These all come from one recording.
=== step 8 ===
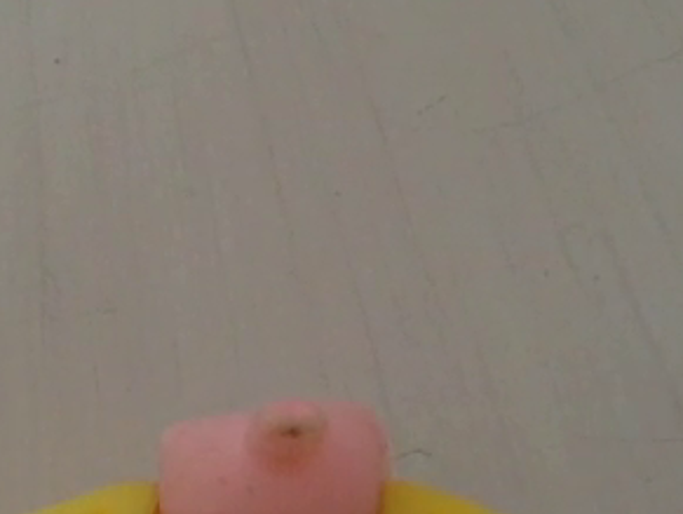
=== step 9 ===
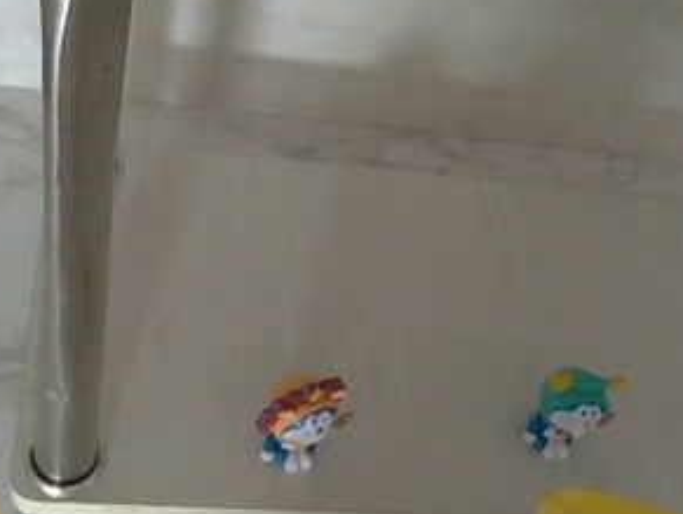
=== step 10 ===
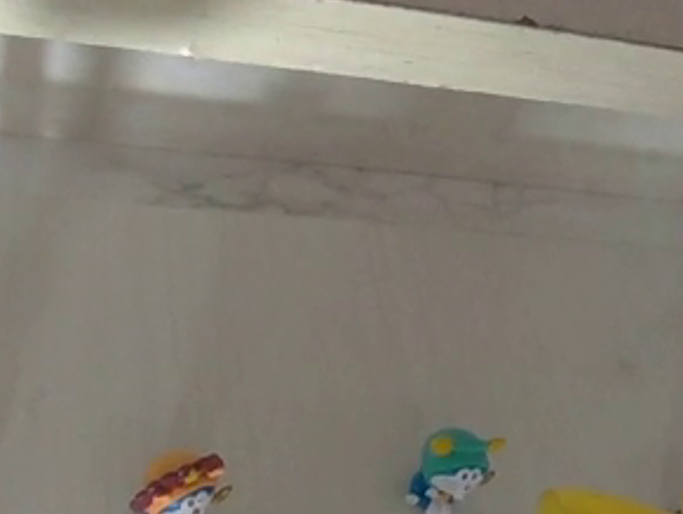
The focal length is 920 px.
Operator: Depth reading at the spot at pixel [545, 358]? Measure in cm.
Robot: That's 50.1 centimeters.
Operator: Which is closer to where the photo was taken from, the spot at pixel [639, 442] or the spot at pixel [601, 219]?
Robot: The nearer one is the spot at pixel [639, 442].
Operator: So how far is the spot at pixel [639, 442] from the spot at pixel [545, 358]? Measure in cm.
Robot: Somewhere around 6.2 centimeters.
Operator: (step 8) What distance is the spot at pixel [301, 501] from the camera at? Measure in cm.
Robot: Somewhere near 8.3 centimeters.
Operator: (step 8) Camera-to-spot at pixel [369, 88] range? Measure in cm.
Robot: That's 16.5 centimeters.
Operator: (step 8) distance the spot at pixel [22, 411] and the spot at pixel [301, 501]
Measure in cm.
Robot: approx 5.5 centimeters
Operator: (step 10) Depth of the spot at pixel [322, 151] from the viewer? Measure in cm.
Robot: Roughly 61.7 centimeters from the viewpoint.
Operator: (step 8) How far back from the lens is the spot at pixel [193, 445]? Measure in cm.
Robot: Approximately 8.7 centimeters.
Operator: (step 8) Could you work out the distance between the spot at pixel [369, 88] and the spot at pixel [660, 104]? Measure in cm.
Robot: They're about 5.5 centimeters apart.
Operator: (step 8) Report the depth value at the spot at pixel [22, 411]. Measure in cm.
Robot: Roughly 12.1 centimeters.
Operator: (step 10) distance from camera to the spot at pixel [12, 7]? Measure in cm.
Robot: It's 12.9 centimeters away.
